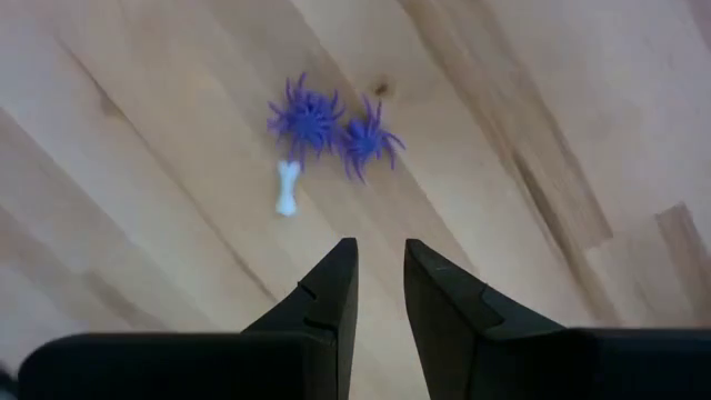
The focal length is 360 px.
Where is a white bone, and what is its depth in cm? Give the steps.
Location: (288, 186)
Opposite edges: (286, 216), (289, 162)
Span in pixels = √((289 − 286)² + (216 − 162)²) = 54 px
Physical span ≈ 2.5 cm
Depth = focal length × physical span / span in pixels = 360 × 2.5 / 54 = 16.7 cm
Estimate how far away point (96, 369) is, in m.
0.034
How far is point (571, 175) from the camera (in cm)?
14.7
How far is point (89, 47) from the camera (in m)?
0.147
